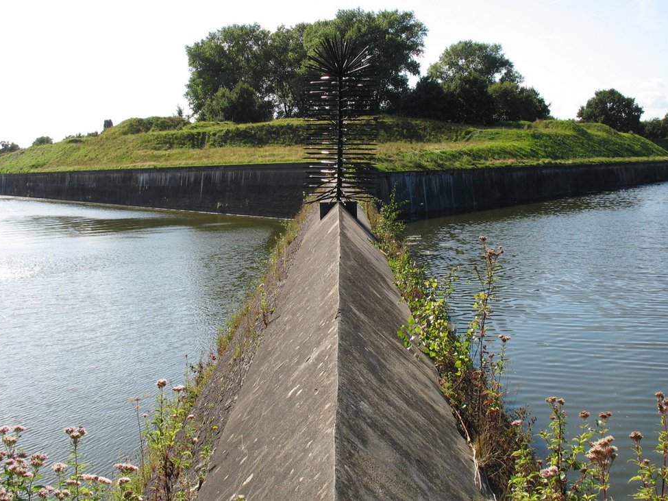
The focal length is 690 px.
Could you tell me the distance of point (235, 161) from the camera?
3550cm

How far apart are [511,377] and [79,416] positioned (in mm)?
4603

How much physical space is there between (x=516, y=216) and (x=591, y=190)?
1602cm

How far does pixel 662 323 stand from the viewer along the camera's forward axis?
31.5ft

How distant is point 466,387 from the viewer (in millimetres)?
4833

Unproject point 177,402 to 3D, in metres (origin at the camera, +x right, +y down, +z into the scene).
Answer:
(-1.02, 1.00, 4.50)

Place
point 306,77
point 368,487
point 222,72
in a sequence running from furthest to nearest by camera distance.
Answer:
1. point 222,72
2. point 306,77
3. point 368,487

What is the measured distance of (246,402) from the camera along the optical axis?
12.8ft

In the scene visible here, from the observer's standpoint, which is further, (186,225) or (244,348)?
(186,225)

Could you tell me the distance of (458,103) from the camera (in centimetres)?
4993

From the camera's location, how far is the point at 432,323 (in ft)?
15.7

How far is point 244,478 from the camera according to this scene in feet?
8.88

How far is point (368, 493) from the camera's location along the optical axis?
2100 mm

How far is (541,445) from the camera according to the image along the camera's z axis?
5677mm

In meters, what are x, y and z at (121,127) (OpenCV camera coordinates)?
(-17.10, -9.93, 55.28)

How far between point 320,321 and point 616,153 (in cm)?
5003

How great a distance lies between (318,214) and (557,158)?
33242 millimetres

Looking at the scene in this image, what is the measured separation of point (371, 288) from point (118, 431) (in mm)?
3242

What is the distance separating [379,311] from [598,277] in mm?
9482

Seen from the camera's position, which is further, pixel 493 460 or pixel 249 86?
pixel 249 86

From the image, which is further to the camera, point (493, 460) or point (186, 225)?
point (186, 225)

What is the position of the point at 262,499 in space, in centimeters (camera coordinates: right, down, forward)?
(-25, 85, 234)

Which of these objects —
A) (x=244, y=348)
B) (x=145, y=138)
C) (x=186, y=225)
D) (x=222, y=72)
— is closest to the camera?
(x=244, y=348)
